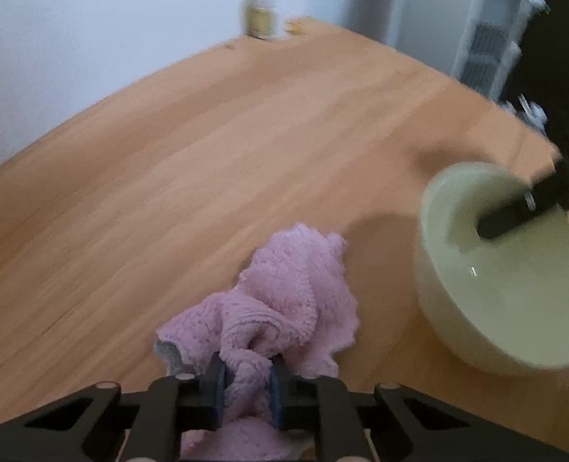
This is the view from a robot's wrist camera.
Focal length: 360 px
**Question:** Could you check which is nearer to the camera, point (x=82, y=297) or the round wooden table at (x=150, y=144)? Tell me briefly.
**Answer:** Point (x=82, y=297) sits closer.

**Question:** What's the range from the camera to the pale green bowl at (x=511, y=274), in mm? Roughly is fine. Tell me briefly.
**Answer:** Around 202 millimeters.

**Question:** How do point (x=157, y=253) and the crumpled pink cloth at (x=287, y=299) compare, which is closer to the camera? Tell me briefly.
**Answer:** That's the crumpled pink cloth at (x=287, y=299).

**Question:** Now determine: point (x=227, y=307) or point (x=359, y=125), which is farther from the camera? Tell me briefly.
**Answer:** Farther: point (x=359, y=125)

